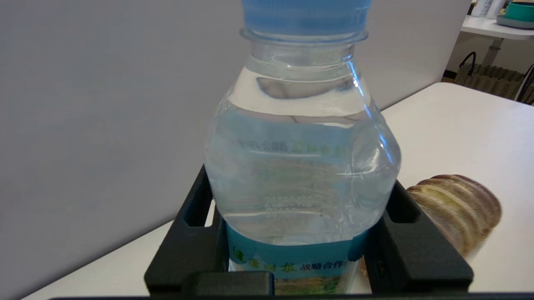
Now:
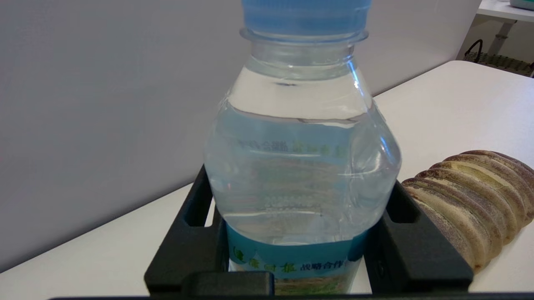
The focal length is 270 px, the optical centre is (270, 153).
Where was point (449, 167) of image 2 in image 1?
[419, 191]
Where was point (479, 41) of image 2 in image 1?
[473, 53]
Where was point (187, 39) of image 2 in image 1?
[198, 93]
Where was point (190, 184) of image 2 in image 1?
hidden
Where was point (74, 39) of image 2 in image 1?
[114, 103]
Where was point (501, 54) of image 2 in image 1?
[495, 65]
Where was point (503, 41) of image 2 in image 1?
[497, 52]
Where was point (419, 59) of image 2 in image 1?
[405, 85]
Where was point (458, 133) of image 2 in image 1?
[437, 155]
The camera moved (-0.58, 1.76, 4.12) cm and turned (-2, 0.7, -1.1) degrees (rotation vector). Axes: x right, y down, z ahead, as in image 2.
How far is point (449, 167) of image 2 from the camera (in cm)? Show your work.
Match in image 1: (419, 191)
Lens distortion: small
Without the rotation = (419, 191) rotated by (2, -0.7, 1.1) degrees = (413, 184)
Parallax in x = 413 - 449 = -36 px
Pixels from centre = 413 - 270 = 143 px
Depth = (focal length × move right - pixels from centre × move ahead) / parallax = (270 × (-0.58) - 143 × 4.12) / (-36) = (-156.6 - 589.16) / (-36) = -745.76 / (-36) = 20.7 cm
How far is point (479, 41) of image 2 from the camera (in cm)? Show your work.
Match in image 1: (473, 53)
Lens distortion: small
Without the rotation = (473, 53) rotated by (2, -0.7, 1.1) degrees = (473, 47)
Parallax in x = 473 - 479 = -6 px, too small to triangulate
Estimated depth ≈ 140.7 cm
